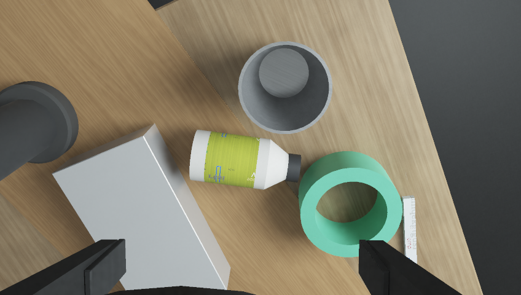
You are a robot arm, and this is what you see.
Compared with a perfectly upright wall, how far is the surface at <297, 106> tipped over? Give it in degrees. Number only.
9
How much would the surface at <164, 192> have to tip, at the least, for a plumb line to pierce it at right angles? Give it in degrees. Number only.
0
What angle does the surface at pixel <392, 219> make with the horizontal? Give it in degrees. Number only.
0
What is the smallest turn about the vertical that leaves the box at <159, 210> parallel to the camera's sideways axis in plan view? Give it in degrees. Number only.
67
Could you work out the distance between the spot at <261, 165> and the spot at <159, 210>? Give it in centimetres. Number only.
12.5
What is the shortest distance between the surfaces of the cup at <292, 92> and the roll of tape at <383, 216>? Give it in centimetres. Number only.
6.7
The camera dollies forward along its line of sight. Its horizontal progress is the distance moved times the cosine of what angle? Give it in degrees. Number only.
70
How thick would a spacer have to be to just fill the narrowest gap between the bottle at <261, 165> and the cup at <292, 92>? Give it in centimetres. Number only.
3.3
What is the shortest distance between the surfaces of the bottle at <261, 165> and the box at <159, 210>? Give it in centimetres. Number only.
2.0
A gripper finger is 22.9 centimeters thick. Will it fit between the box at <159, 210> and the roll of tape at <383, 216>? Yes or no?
no
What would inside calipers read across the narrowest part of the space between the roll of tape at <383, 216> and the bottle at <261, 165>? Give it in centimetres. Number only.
1.0
